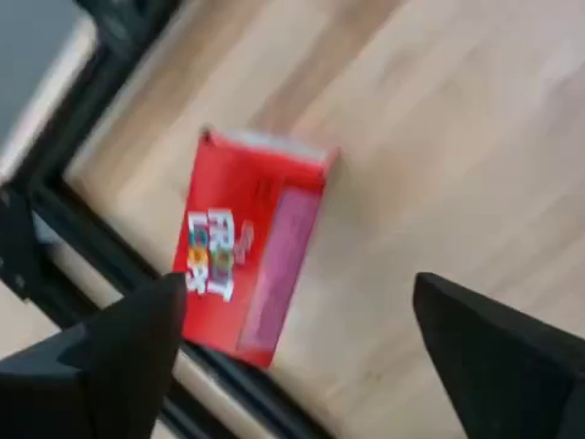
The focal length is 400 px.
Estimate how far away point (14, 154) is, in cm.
27.7
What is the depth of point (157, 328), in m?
0.084
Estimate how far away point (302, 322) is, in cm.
26.3
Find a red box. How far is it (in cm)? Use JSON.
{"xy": [260, 172], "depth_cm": 12.0}
